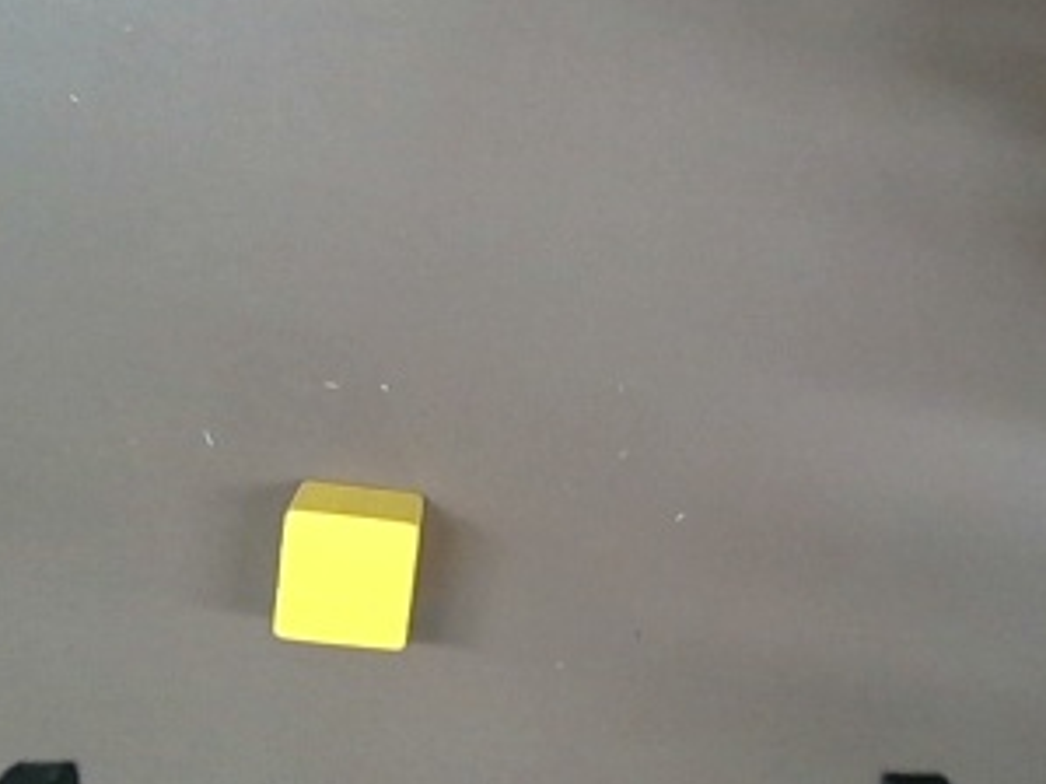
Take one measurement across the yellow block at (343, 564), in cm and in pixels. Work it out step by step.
True size ~ 4.8 cm
Edge pixels: (283, 559), (415, 572)
Apparent size = sqrt((415 - 283)**2 + (572 - 559)**2) = 133 px
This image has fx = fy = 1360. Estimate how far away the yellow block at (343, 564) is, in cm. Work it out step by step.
Depth = focal length * true size / apparent size = 1360 * 4.8 / 133 = 49.1 cm
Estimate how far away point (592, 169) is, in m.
0.54
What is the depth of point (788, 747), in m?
0.57
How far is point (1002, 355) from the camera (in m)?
0.56
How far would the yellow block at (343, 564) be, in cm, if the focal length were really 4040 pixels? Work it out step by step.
Depth = focal length * true size / apparent size = 4040 * 4.8 / 133 = 145.8 cm
